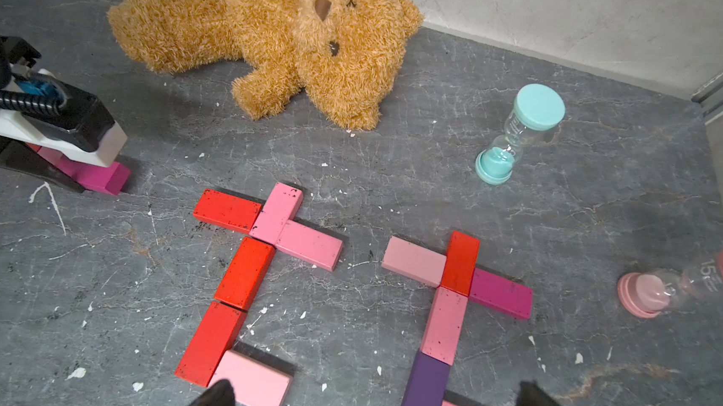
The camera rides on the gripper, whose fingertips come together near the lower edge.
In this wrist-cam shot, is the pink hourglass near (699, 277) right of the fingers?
yep

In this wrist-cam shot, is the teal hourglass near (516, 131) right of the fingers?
yep

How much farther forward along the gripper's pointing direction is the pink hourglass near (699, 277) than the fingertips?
133 mm

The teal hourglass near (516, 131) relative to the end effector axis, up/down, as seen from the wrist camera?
up 47 mm

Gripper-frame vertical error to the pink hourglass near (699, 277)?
down 47 mm

